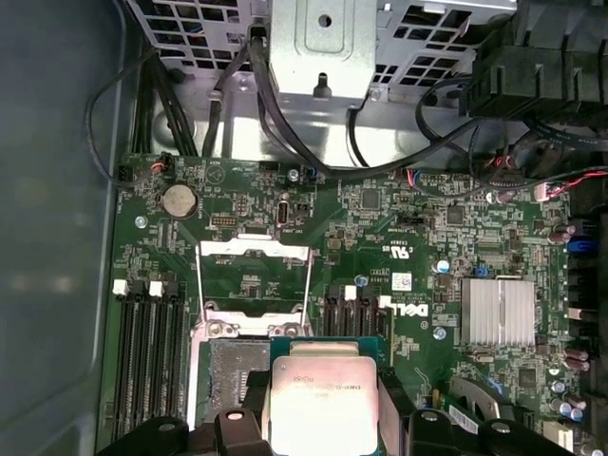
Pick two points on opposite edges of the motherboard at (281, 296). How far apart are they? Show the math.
Actual size: about 29.8 cm
Endpoints: (108, 303), (563, 287)
Apparent size = sqrt((563 - 108)^2 + (303 - 287)^2) = 455 px
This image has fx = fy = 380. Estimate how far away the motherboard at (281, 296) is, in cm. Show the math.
Distance from the camera = focal length * actual size / apparent size = 380 * 29.8 / 455 = 24.9 cm
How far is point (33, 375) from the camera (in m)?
0.165
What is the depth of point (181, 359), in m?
0.230
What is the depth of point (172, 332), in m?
0.228
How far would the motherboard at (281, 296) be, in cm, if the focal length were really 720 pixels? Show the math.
Distance from the camera = focal length * actual size / apparent size = 720 * 29.8 / 455 = 47.2 cm
